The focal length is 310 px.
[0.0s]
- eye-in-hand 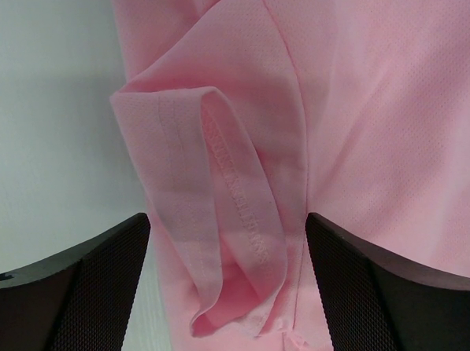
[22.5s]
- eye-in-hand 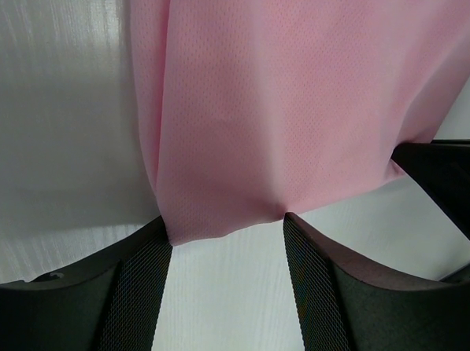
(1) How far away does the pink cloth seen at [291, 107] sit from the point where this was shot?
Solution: 138 mm
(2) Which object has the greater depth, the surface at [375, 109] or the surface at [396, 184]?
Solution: the surface at [396, 184]
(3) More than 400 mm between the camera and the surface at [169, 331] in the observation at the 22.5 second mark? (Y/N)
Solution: N
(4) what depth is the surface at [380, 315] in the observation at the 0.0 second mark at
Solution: 77 mm
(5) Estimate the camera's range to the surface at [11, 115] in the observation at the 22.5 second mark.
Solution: 101 mm
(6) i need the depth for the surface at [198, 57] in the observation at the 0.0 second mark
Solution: 134 mm
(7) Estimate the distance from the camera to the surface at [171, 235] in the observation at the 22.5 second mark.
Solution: 133 mm
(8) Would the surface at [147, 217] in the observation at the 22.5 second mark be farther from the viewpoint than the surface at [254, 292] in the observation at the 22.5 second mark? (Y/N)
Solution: N
